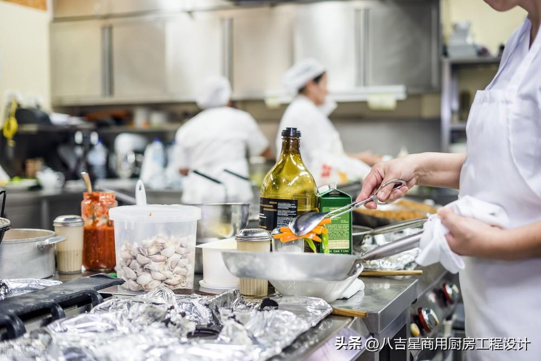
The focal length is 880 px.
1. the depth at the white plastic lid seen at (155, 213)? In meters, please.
Roughly 1.78 metres
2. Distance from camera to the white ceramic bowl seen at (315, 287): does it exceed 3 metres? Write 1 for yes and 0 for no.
0
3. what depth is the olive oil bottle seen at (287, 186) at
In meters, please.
Roughly 1.84 metres
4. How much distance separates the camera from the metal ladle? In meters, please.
Roughly 1.69 metres
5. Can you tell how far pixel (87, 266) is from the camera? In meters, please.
Roughly 2.04 metres
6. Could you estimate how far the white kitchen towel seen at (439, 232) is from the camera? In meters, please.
Roughly 1.52 metres
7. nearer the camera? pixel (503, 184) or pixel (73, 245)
Pixel (503, 184)
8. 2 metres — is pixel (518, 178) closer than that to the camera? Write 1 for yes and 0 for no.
1
